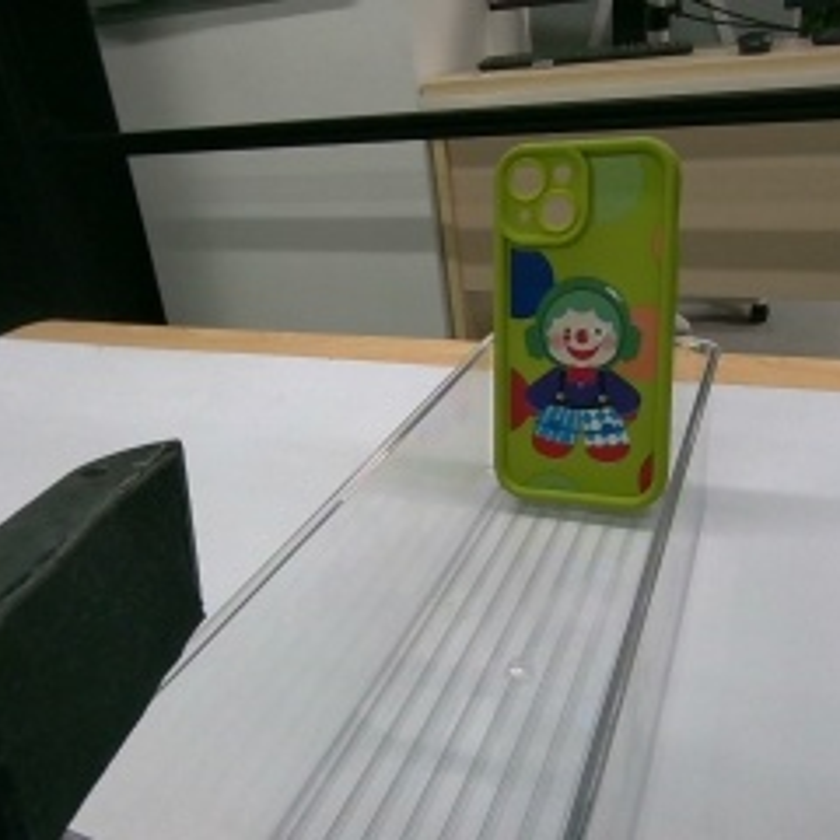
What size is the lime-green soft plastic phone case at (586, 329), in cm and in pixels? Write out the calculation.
Real size ≈ 14.8 cm
Endpoints: (586, 141), (586, 502)
Size in the image = 502 − 141 = 361 px
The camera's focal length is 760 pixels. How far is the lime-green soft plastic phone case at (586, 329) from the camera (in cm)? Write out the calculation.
Depth = focal length × real size / size in the image = 760 × 14.8 / 361 = 31.2 cm
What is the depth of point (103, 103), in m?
1.442
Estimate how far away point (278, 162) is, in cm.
164.1
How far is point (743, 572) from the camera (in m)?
0.289
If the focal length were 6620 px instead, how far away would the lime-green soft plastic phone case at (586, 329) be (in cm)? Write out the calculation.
Depth = focal length × real size / size in the image = 6620 × 14.8 / 361 = 271.4 cm
